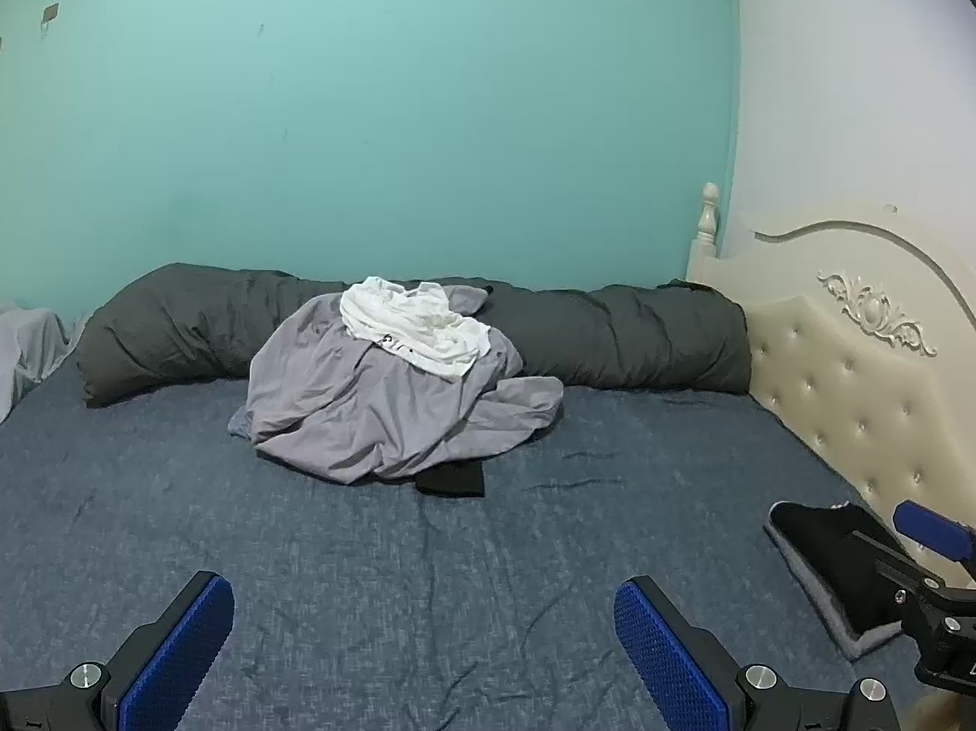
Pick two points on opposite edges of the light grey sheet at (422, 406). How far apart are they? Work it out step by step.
Actual size ≈ 55.4 cm
Edges: (250, 368), (534, 431)
Size in the image = √((534 − 250)² + (431 − 368)²) = 291 px
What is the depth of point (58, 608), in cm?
46.2
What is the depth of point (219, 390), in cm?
98.0
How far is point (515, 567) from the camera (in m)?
0.628
